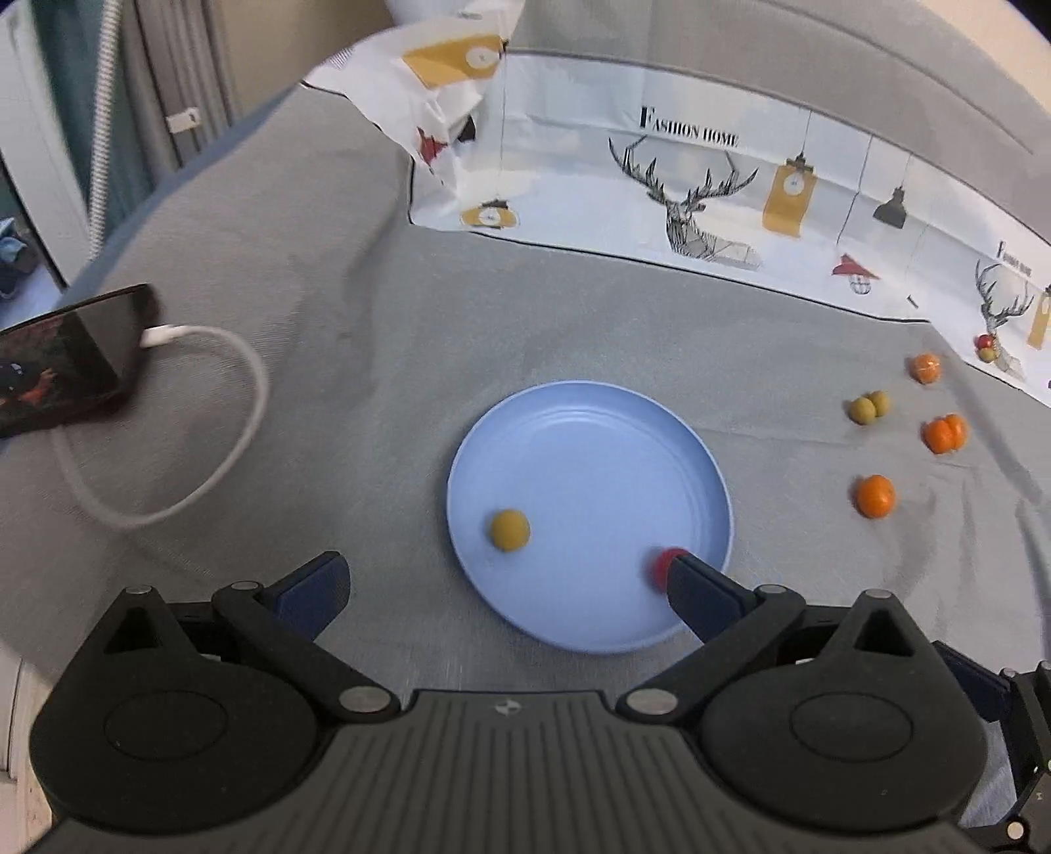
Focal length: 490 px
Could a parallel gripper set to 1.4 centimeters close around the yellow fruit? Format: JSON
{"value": false}

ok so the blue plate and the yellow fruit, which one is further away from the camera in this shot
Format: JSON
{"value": "blue plate"}

